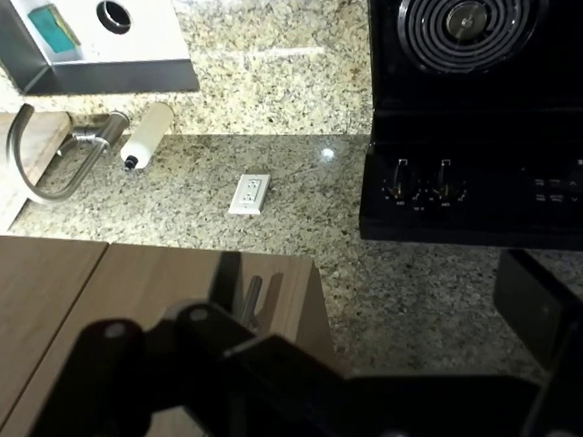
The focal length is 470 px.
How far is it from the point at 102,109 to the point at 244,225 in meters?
0.534

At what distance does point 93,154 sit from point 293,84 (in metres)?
0.514

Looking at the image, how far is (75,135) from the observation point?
1183 mm

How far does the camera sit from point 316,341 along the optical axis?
0.533 metres

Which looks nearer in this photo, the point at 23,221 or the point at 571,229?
the point at 571,229

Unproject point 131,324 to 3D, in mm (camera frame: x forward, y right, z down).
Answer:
(110, -37, 25)

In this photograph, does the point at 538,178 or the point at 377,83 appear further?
the point at 377,83

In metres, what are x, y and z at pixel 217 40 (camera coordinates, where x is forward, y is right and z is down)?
(0.989, -0.156, -0.371)

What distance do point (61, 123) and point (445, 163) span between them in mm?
936

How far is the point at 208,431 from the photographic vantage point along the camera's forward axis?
0.109 m

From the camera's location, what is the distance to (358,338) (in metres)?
0.764

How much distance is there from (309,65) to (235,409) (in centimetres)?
96.0

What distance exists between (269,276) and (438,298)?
15.84 inches

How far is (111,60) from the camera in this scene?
1244 millimetres

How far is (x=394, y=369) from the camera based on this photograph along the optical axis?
0.723 meters

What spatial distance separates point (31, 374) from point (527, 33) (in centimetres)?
87.1

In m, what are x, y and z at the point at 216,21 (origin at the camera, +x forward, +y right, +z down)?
(0.956, -0.152, -0.397)

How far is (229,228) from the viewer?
0.961 m

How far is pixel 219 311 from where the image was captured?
0.382 ft

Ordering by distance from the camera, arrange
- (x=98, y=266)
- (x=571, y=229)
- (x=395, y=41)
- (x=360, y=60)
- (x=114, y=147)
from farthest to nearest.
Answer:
1. (x=114, y=147)
2. (x=360, y=60)
3. (x=395, y=41)
4. (x=571, y=229)
5. (x=98, y=266)

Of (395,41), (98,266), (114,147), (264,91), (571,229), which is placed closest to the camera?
(98,266)

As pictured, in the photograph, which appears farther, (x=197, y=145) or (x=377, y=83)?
(x=197, y=145)

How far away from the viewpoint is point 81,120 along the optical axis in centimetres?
122.8
